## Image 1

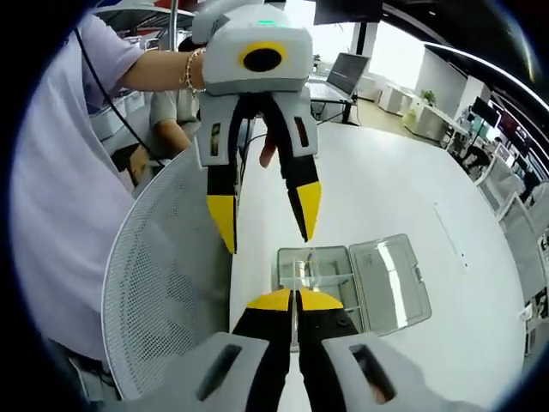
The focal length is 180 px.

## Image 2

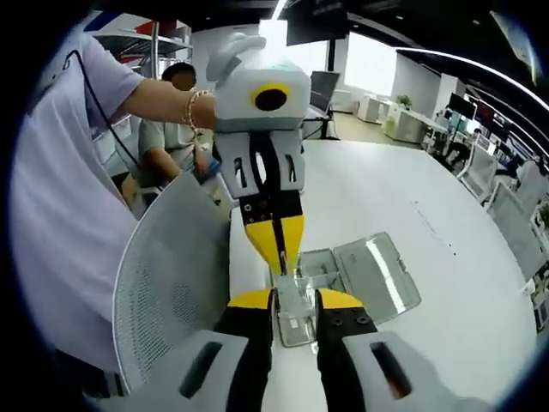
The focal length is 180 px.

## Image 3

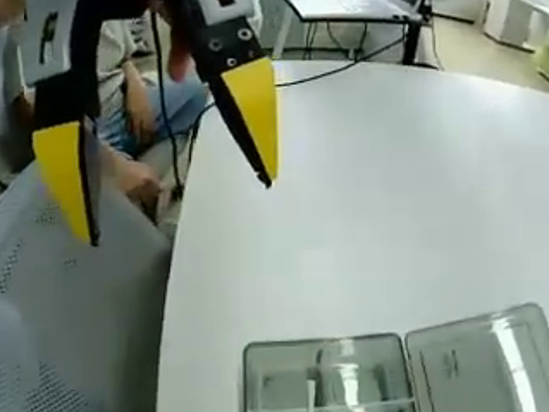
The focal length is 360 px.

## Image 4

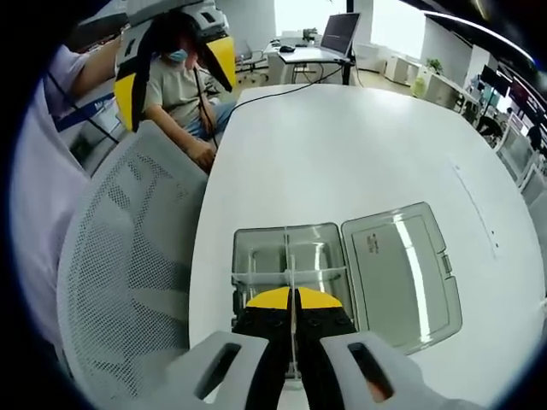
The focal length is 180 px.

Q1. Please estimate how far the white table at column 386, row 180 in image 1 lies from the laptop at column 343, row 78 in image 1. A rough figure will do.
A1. about 62 centimeters

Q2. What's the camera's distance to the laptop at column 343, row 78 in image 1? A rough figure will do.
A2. about 72 centimeters

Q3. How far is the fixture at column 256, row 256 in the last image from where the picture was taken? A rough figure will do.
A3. about 22 centimeters

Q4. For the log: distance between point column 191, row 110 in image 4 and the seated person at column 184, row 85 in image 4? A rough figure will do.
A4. about 16 centimeters

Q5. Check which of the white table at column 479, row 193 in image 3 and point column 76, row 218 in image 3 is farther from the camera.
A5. the white table at column 479, row 193 in image 3

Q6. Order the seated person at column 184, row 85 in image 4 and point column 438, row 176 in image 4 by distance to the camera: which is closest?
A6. point column 438, row 176 in image 4

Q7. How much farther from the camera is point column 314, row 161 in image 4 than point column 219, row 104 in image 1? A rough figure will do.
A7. 21 centimeters

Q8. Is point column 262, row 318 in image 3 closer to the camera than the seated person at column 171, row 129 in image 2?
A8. yes

